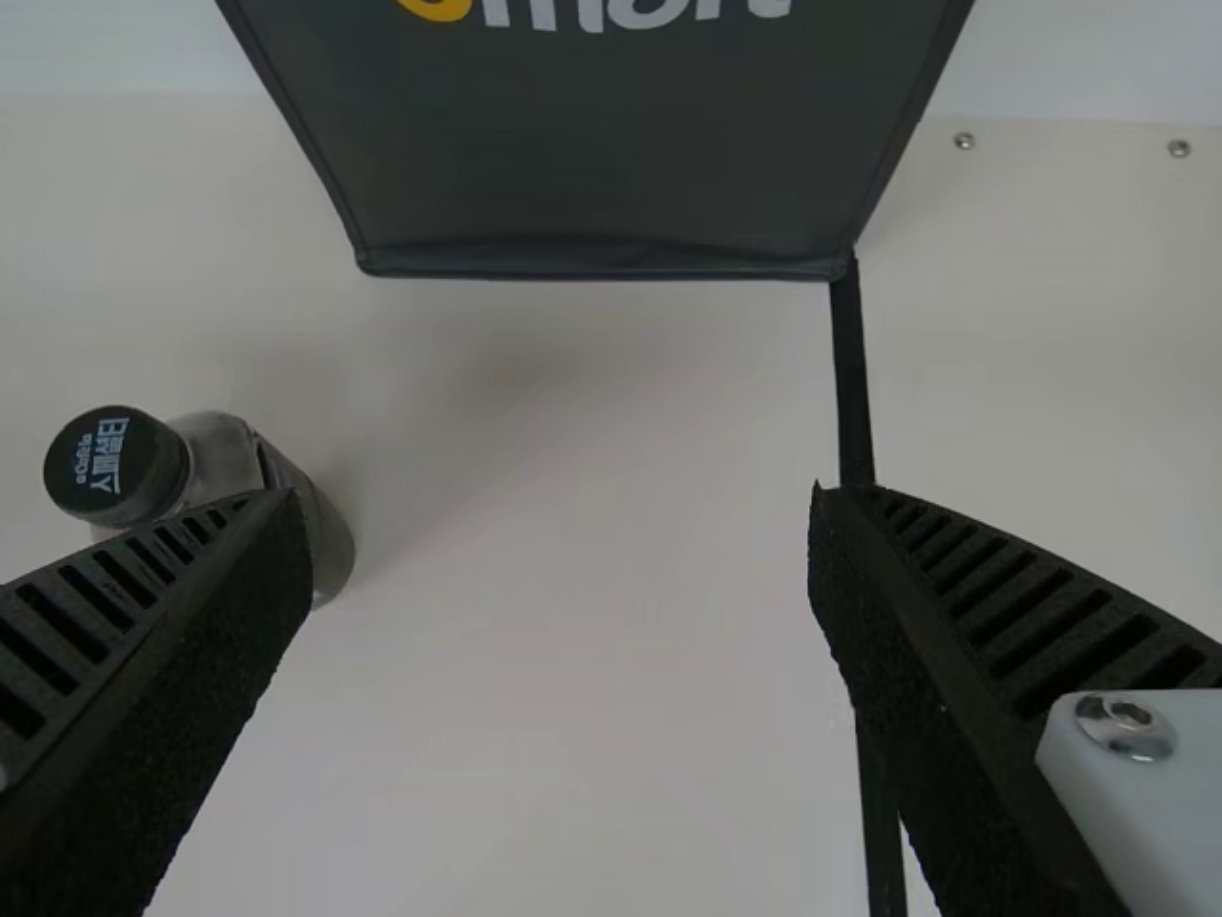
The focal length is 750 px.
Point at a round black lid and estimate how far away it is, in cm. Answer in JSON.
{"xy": [117, 467], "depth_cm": 24.2}
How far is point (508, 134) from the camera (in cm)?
34.0
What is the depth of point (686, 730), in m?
0.366
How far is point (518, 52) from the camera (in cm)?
29.3
